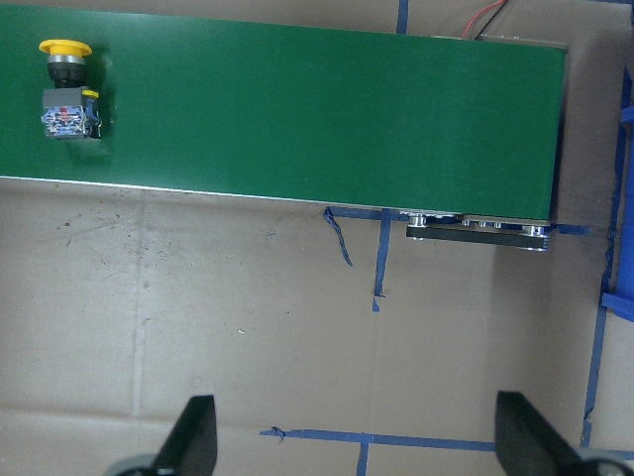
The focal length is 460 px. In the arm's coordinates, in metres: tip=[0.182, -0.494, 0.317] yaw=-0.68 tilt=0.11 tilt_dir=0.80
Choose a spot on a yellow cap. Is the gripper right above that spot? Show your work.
Yellow cap: at (53, 47)
Going straight down, the gripper lands at: (328, 293)
Offset right in the picture ≈ -0.227 m
Offset up in the picture ≈ 0.222 m
Picture right, in the arm's axes = (cos(yaw), sin(yaw)) = (cos(-0.68), sin(-0.68)) = (0.778, -0.629)
Picture up, in the arm's axes = (-sin(yaw), cos(yaw)) = (0.629, 0.778)
Move = offset right × picture right + offset up × picture up = -0.227 × (0.778, -0.629) + 0.222 × (0.629, 0.778) = (-0.037, 0.315) m
New position = tip + move = (0.182, -0.494) + (-0.037, 0.315) = (0.145, -0.179) m
Length of the move = √((-0.037)² + 0.315²) = 0.317 m
Lined up (within 0.02 m)? 0.317 ≥ 0.02, so no
